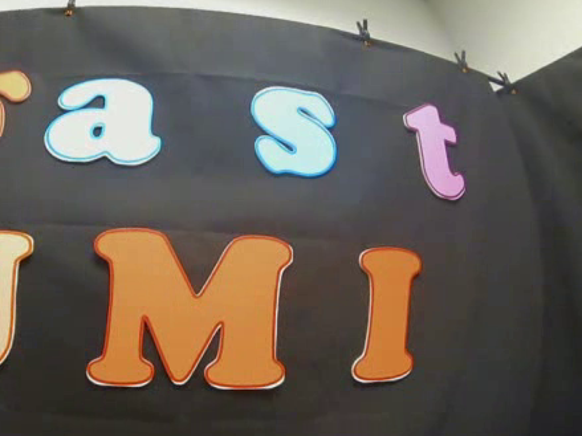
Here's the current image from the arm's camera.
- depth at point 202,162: 831 mm
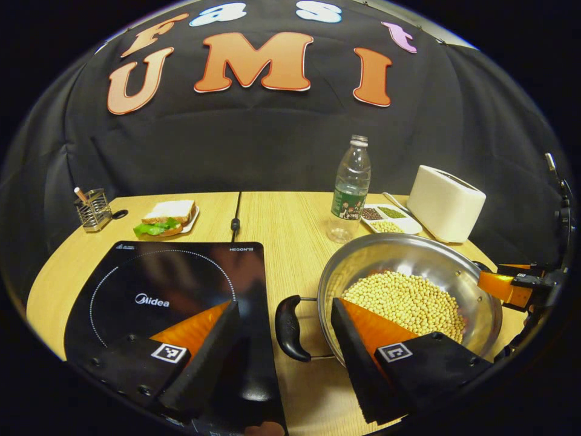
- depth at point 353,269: 250 mm
